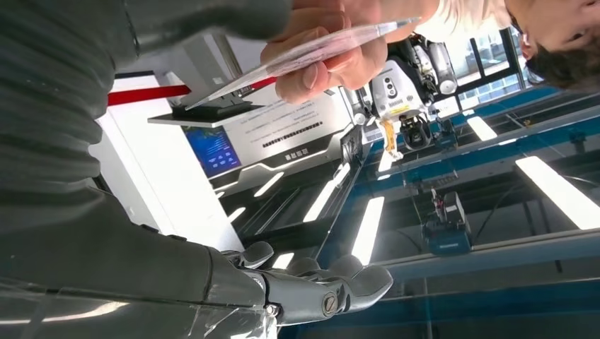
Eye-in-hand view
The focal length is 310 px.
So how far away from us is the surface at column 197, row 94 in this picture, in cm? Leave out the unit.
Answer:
132.7
